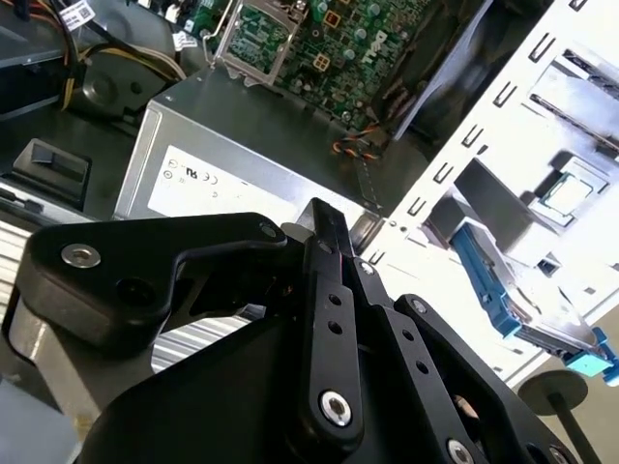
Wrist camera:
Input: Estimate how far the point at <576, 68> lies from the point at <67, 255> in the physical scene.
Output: 38cm
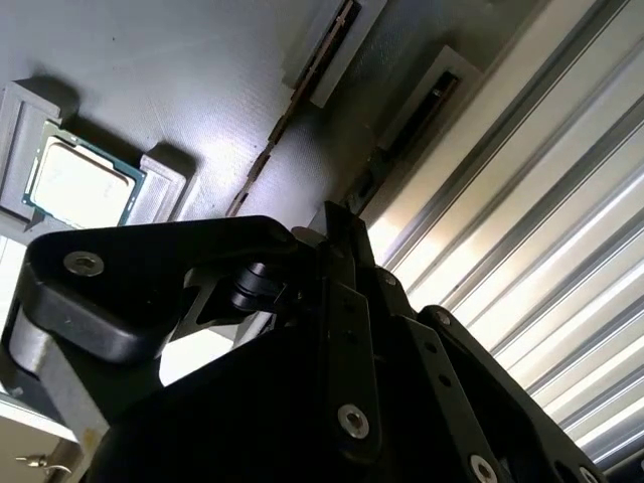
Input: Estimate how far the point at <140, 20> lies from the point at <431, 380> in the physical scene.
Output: 14cm
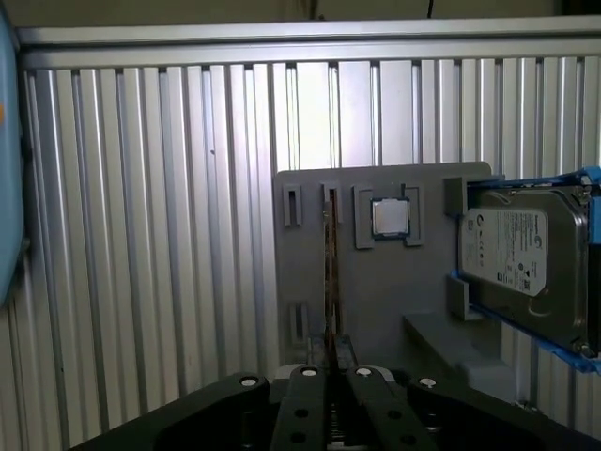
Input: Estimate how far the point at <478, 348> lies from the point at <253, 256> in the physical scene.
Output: 24cm
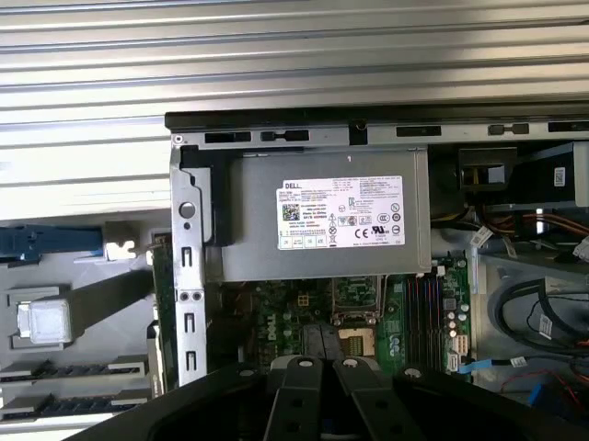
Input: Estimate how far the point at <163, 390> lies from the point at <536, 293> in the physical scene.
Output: 38cm
